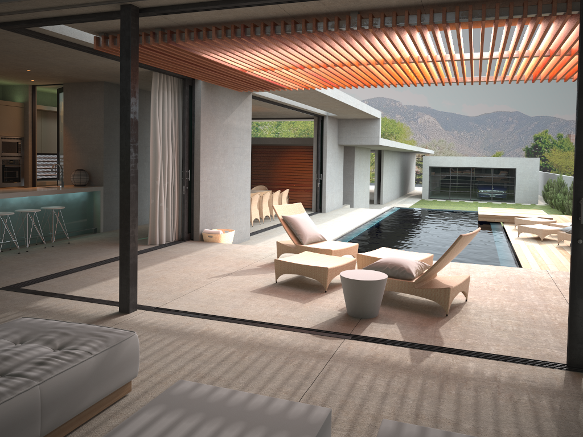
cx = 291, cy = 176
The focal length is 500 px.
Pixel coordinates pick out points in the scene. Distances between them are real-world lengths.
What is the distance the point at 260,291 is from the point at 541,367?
304 centimetres

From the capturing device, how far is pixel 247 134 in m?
10.9

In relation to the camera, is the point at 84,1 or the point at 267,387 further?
the point at 84,1

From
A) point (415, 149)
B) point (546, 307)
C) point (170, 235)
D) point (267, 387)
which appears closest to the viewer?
point (267, 387)

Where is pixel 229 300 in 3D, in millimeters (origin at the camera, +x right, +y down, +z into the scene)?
(-670, 1339, 5410)

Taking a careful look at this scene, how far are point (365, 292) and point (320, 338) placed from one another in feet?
2.53

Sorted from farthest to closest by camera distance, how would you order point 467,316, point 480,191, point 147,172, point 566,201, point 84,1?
point 480,191
point 566,201
point 147,172
point 467,316
point 84,1

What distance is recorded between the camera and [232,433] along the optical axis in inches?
91.7

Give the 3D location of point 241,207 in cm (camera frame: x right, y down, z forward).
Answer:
(-108, 68, 1075)

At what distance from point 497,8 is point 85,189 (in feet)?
25.4

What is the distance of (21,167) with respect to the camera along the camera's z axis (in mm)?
10493

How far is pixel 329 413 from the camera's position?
8.34ft

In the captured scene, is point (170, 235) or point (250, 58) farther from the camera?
point (170, 235)

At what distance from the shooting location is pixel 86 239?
29.4ft

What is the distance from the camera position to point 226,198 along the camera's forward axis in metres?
10.1

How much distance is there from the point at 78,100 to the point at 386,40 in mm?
6907

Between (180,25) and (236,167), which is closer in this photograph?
(180,25)

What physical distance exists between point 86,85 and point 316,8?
670cm

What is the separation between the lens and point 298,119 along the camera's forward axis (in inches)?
743

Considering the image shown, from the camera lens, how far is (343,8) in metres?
4.76

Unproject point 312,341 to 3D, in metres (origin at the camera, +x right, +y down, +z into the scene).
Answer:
(0.18, 1.38, 4.20)

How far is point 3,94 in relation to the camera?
421 inches

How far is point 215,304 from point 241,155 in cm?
570
